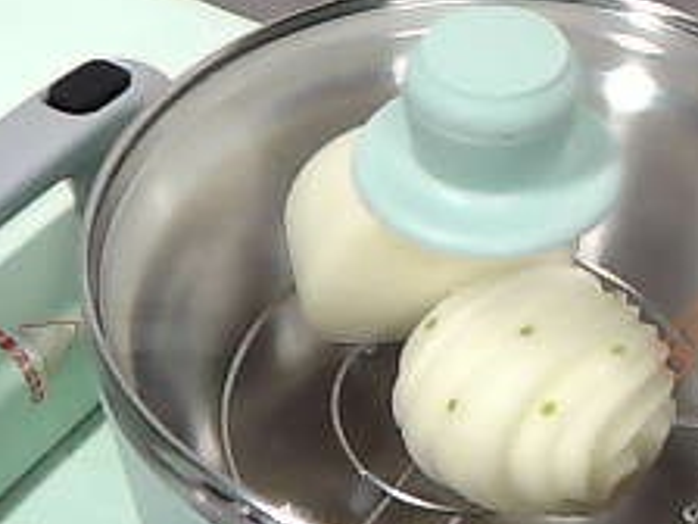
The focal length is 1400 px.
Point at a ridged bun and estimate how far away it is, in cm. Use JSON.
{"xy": [534, 391], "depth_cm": 27.1}
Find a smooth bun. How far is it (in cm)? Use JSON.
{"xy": [347, 238], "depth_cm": 30.7}
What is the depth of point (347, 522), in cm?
28.5
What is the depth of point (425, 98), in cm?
23.9
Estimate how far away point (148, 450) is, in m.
0.24
